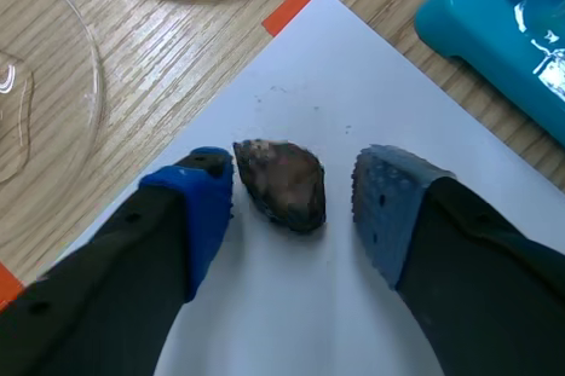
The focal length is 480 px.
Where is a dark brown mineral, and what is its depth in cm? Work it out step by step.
Position in the image: (282, 190)
Edges: (279, 142), (279, 225)
Span in pixels = 225 − 142 = 83 px
True span ≈ 2.2 cm
Depth = focal length × true span ÷ span in pixels = 480 × 2.2 ÷ 83 = 12.7 cm
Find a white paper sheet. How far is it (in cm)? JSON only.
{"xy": [345, 346], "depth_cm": 12.2}
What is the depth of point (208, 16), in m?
0.137
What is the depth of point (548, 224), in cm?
12.9
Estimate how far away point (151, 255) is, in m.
0.093
